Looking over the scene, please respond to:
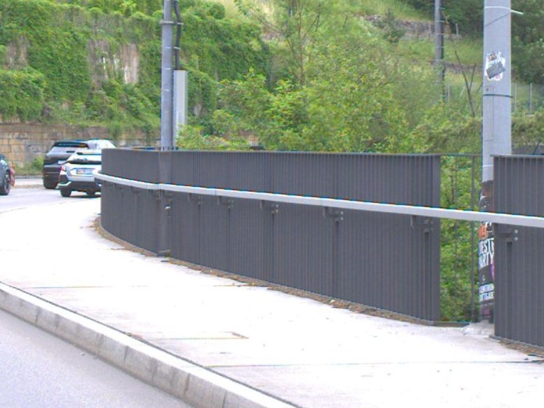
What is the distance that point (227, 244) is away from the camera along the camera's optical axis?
1033 inches

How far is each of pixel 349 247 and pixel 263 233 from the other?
3378mm

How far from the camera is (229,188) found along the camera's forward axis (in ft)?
83.5

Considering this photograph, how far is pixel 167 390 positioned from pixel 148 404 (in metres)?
0.68

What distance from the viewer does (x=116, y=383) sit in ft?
50.7

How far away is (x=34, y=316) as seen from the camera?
2125 cm

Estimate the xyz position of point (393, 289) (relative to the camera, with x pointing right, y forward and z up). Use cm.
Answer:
(101, 1995, -70)

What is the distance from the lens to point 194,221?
1113 inches

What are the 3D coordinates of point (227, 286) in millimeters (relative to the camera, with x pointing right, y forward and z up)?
(-427, 22745, -785)

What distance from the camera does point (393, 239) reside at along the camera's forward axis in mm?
19872

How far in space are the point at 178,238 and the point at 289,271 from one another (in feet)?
21.6

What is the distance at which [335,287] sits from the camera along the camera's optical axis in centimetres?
2172

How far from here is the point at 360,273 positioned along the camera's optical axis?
20.9 metres

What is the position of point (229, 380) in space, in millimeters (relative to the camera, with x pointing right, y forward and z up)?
(-248, 14103, -1031)

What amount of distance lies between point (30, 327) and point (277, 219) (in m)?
4.73

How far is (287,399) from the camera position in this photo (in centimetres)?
1300
